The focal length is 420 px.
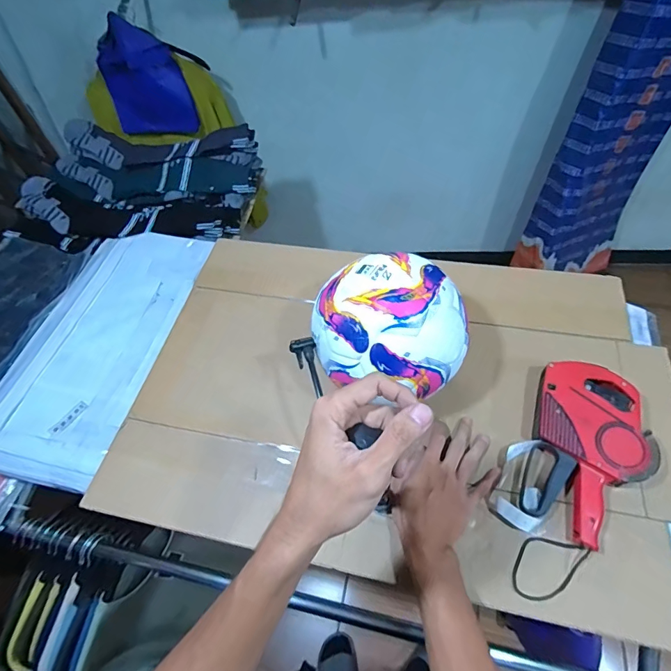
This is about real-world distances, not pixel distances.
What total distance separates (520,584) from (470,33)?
5.208 feet

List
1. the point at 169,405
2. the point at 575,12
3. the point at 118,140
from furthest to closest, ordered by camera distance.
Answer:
the point at 575,12 → the point at 118,140 → the point at 169,405

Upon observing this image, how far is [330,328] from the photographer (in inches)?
20.20

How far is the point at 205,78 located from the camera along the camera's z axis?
1.30m

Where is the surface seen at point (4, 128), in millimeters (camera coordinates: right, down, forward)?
(-1418, -897, 1778)

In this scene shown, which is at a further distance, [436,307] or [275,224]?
[275,224]

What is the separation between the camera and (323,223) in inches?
77.23

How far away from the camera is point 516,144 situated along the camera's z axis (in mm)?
1568

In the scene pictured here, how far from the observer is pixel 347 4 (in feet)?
4.31

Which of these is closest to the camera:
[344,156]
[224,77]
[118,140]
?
[118,140]

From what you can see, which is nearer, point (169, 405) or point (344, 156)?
point (169, 405)

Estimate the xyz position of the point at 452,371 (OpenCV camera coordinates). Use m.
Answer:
(0.149, 0.043, 0.528)

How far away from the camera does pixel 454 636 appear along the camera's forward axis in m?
0.42

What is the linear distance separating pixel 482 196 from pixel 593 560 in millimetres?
1565

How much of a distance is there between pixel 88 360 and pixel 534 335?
28.79 inches

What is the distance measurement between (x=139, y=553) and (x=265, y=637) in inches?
23.83

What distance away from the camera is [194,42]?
55.93 inches

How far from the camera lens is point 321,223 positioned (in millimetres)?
1962

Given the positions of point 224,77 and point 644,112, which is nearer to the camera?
point 644,112

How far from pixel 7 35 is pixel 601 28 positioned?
215.6cm

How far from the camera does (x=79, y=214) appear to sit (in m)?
1.09

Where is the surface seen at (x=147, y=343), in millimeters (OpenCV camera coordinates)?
(-322, 10, 740)

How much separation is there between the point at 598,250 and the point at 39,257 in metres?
1.88
